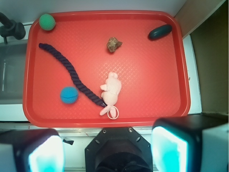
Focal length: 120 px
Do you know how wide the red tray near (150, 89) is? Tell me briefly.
My estimate is 409 millimetres.
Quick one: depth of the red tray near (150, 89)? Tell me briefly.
The depth is 299 millimetres.
